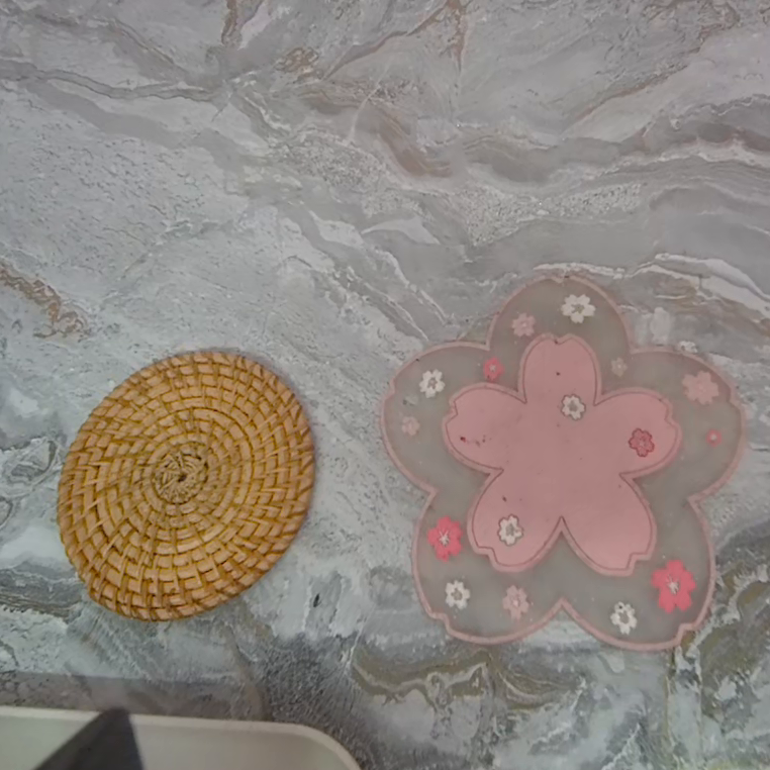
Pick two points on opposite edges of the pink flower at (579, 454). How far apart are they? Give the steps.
Actual size ≈ 9.4 cm
Opposite edges: (450, 450), (673, 458)
Size in pixels = √((673 − 450)² + (458 − 450)²) = 223 px
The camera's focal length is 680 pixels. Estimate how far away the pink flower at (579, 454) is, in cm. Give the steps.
Depth = focal length × actual size ÷ size in pixels = 680 × 9.4 ÷ 223 = 28.7 cm
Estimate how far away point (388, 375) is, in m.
0.31
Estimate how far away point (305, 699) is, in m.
0.26
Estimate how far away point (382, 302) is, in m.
0.32
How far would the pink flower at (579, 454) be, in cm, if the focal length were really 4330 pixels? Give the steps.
Depth = focal length × actual size ÷ size in pixels = 4330 × 9.4 ÷ 223 = 182.5 cm
